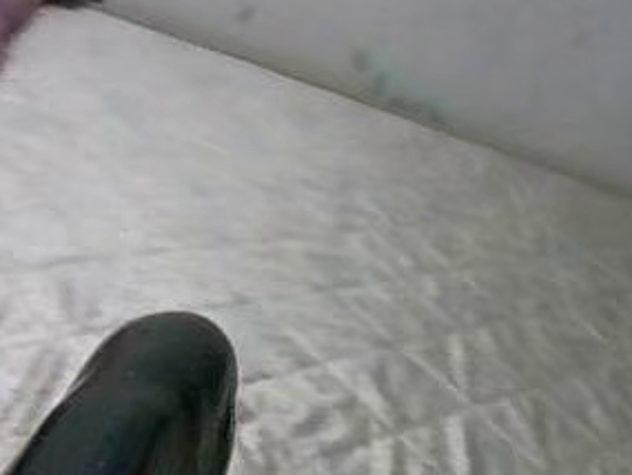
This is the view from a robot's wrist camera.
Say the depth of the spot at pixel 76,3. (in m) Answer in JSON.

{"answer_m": 1.37}

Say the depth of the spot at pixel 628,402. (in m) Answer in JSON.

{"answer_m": 0.88}

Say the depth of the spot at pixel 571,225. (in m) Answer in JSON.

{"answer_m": 1.26}

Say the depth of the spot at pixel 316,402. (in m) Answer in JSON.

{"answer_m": 0.73}

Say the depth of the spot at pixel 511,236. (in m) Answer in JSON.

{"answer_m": 1.15}

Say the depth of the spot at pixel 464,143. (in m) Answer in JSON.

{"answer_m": 1.41}

